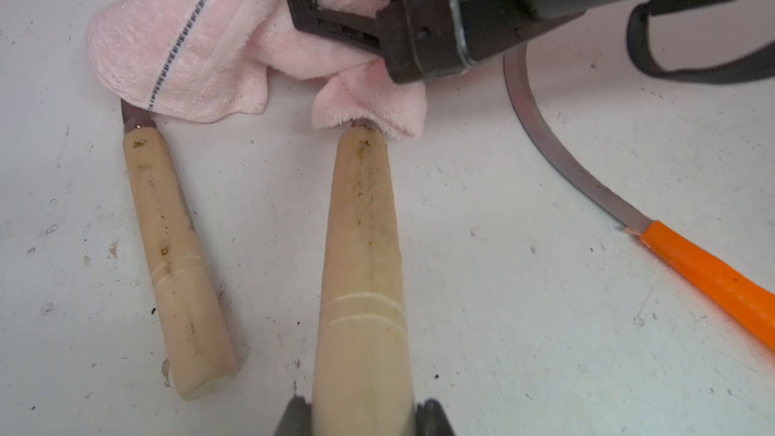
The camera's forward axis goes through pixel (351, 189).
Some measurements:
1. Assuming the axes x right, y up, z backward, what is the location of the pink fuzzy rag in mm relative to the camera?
(-80, 62, -196)
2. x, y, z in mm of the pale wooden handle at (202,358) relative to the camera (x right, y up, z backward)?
(-59, -61, -159)
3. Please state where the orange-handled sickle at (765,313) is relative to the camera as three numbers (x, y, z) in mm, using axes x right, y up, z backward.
(185, -54, -188)
